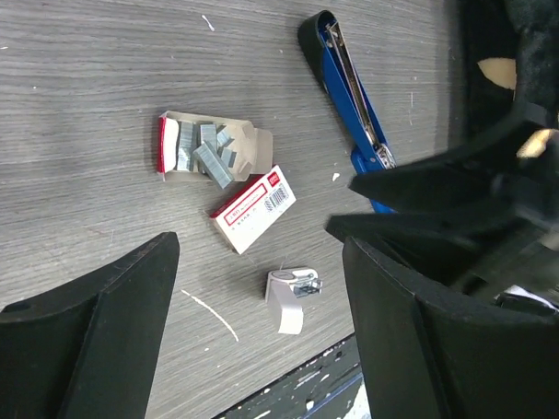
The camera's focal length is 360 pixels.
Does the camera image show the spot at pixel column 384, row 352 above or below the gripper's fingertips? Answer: below
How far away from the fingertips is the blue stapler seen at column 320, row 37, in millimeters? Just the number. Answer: 203
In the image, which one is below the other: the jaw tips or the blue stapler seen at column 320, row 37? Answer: the jaw tips
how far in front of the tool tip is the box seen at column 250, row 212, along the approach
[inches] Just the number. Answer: 3.5
